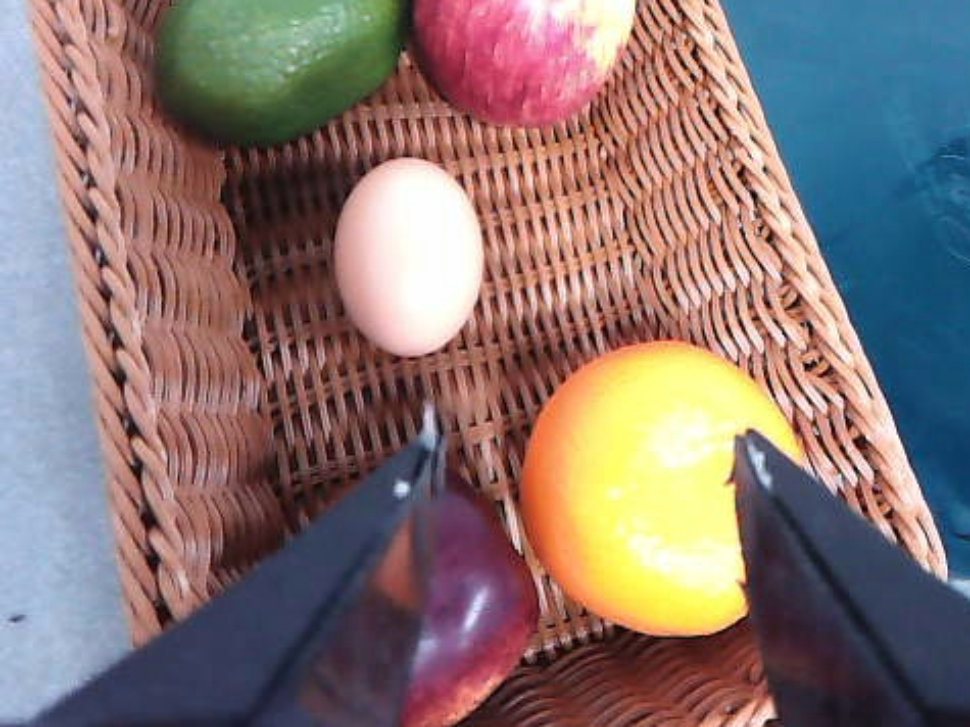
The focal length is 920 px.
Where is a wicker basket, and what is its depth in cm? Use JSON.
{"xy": [115, 260], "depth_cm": 22.7}
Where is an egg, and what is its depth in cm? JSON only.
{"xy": [409, 256], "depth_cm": 26.1}
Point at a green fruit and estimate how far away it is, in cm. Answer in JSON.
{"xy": [282, 29], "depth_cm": 26.4}
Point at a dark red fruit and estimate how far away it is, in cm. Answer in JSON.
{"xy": [452, 605], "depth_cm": 21.3}
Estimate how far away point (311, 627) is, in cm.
8.1
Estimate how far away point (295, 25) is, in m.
0.265
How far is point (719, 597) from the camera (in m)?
0.235
